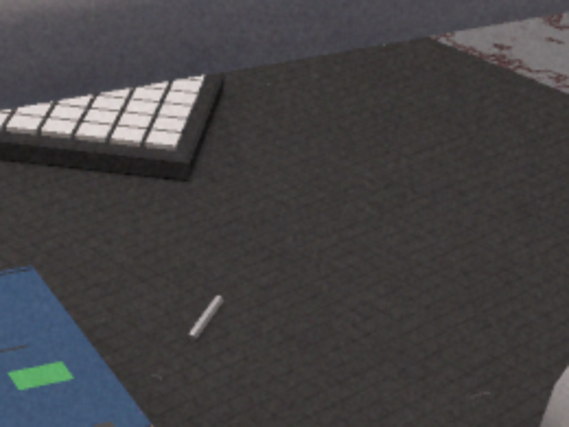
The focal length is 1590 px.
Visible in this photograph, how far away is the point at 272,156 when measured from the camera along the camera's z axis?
35.08 inches

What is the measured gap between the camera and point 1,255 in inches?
30.23

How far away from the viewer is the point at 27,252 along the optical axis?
0.772 meters

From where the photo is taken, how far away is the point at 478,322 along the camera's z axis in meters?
0.743

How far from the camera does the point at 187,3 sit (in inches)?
11.78

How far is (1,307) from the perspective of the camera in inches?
26.29
